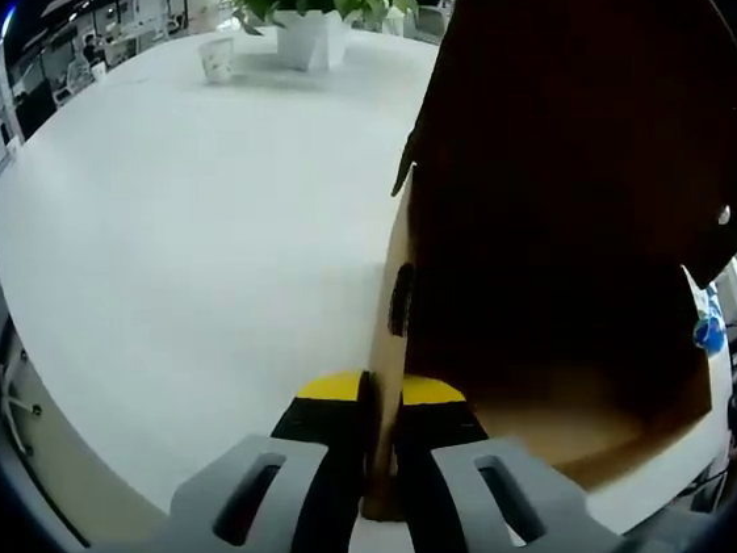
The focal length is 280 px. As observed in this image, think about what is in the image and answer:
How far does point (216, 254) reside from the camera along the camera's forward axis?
0.622 feet

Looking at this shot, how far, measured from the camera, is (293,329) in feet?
0.559

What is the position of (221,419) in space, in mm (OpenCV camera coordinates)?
(-87, 87, 133)

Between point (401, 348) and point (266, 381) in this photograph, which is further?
point (266, 381)

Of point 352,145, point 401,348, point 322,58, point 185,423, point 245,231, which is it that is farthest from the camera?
point 322,58

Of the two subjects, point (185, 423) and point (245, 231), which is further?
point (245, 231)

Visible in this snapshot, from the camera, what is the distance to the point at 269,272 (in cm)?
18.8

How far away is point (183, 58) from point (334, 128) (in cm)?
74.2

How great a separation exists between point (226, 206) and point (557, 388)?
304 mm

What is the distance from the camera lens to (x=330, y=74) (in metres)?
0.402

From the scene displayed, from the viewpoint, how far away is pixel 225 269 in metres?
0.184

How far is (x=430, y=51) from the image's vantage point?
618mm

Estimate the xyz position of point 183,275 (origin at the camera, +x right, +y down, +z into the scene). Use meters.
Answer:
(-0.139, 0.002, 0.176)

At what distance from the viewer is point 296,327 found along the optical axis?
0.171 meters

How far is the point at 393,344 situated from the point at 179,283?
0.553 ft

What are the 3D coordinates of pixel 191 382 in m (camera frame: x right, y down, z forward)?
(-0.111, 0.069, 0.140)

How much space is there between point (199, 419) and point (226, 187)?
7.80 inches

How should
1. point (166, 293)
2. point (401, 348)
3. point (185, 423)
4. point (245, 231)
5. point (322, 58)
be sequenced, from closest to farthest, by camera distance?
point (401, 348), point (185, 423), point (166, 293), point (245, 231), point (322, 58)

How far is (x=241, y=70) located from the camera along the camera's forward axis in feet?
1.325

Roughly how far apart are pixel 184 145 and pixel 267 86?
0.627ft

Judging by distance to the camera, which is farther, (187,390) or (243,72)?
(243,72)

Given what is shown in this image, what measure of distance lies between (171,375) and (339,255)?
5.84 inches

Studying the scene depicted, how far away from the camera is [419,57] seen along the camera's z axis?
552 millimetres
